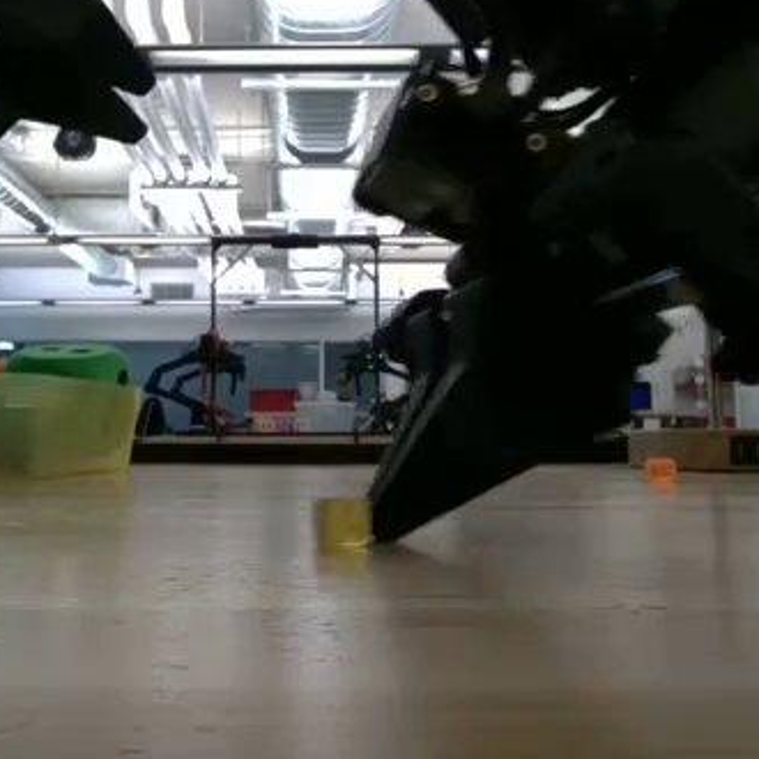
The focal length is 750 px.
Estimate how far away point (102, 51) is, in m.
0.306
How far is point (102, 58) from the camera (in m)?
0.306
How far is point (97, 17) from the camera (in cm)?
30.6
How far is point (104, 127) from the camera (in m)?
0.357
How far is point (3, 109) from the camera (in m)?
0.364
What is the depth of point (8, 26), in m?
0.297
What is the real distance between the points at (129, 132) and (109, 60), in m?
0.054
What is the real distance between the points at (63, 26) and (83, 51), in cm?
1.2
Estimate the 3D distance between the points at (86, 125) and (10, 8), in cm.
7.3
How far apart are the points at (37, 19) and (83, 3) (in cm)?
2.1
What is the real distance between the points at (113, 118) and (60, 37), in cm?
6.2
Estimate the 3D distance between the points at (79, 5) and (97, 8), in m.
0.007
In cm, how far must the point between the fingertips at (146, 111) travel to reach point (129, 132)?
2.3
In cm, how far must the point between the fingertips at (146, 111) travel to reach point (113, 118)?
2.7
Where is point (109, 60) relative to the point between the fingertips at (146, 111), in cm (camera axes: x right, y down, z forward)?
-0.9, -1.1, -3.2
